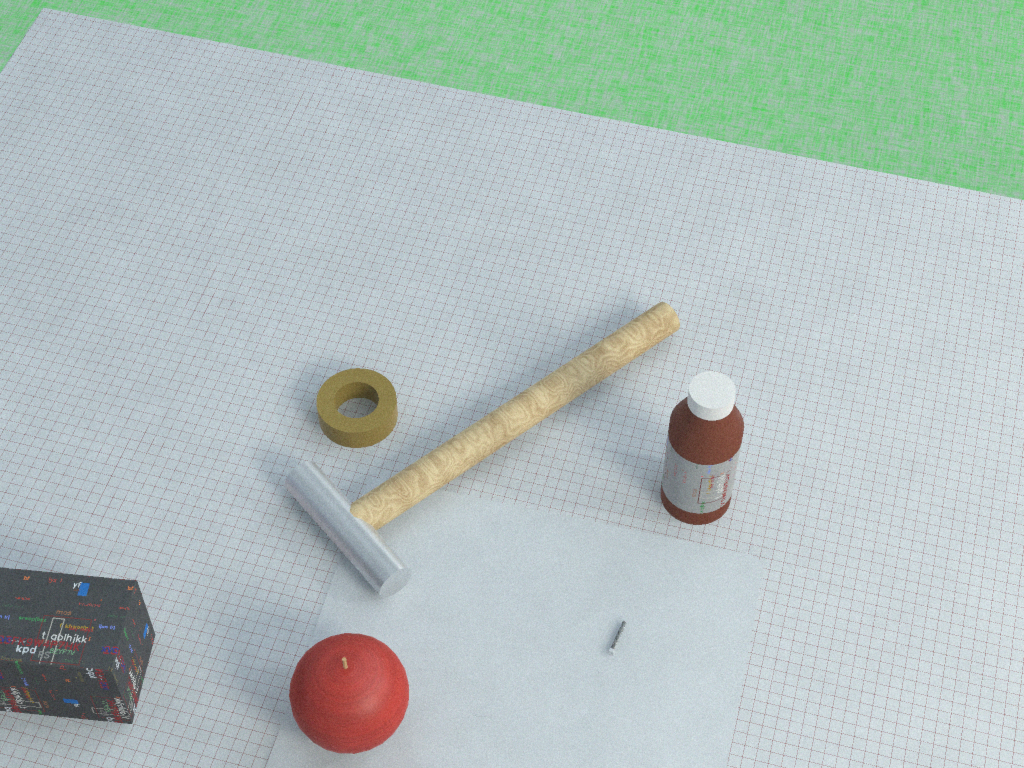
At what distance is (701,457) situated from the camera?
44.43 inches

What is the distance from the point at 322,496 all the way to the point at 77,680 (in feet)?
0.68

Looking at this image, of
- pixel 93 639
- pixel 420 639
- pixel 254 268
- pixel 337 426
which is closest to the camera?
pixel 93 639

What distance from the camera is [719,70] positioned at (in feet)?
8.55

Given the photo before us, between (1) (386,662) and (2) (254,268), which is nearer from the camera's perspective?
(1) (386,662)

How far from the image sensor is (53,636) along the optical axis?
1.06 metres

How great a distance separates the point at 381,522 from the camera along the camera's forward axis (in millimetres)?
1175

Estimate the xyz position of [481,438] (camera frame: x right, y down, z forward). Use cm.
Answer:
(-2.1, 3.8, 120.6)

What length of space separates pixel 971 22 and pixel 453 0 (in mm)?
802

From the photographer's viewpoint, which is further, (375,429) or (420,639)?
(375,429)

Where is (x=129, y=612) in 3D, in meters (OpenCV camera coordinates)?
(-0.237, 0.142, 1.072)

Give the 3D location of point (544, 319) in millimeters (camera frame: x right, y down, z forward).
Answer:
(24, -49, 1303)

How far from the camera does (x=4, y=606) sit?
107.1cm

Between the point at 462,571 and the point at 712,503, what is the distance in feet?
0.58

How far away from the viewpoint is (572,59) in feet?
8.60

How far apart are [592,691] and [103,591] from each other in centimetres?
31.6

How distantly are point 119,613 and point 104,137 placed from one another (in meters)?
0.50

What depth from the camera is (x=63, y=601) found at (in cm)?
107.3

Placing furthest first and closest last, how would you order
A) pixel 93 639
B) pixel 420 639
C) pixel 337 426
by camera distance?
pixel 337 426
pixel 420 639
pixel 93 639

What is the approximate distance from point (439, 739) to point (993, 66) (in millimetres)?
1843

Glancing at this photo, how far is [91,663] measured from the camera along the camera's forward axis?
1.05 m

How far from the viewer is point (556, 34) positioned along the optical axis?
265.3 centimetres
